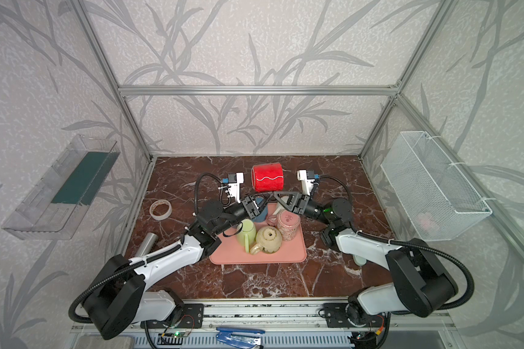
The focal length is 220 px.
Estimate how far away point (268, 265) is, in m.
0.863
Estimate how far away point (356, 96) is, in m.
1.020
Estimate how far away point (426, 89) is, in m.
0.851
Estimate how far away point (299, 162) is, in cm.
122.1
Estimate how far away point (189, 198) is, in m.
1.065
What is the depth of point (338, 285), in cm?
82.0
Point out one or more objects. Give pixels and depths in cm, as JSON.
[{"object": "tape roll", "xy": [165, 216], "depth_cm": 98.4}, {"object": "white wire basket", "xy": [436, 197], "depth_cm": 65.1}]
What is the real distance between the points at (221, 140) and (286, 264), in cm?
69.5
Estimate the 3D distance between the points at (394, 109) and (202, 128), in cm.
91.2
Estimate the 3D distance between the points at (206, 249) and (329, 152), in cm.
95.1
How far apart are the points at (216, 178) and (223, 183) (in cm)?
2.5
